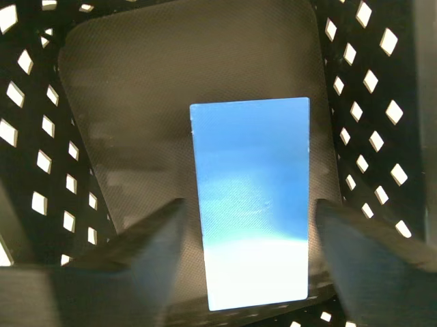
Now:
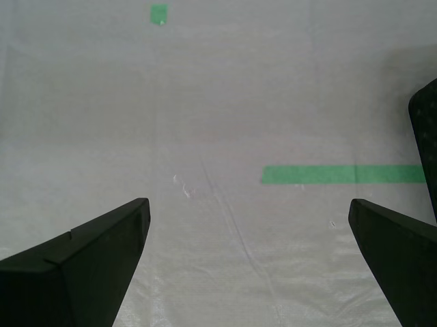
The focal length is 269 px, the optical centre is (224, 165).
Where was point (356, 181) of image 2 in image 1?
out of view
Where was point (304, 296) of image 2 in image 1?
out of view
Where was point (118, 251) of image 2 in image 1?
on the gripper
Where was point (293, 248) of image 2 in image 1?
out of view
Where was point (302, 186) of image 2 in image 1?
out of view
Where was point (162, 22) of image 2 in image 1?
out of view
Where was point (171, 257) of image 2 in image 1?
out of view
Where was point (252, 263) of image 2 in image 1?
out of view
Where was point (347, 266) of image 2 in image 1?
out of view
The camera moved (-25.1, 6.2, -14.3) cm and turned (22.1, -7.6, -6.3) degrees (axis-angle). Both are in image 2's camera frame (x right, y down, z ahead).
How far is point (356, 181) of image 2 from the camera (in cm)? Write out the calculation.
Same point in image 1: out of view, so can't triangulate
Estimated depth ≈ 26.9 cm
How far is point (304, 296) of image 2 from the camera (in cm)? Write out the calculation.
Same point in image 1: out of view, so can't triangulate
Estimated depth ≈ 25.2 cm
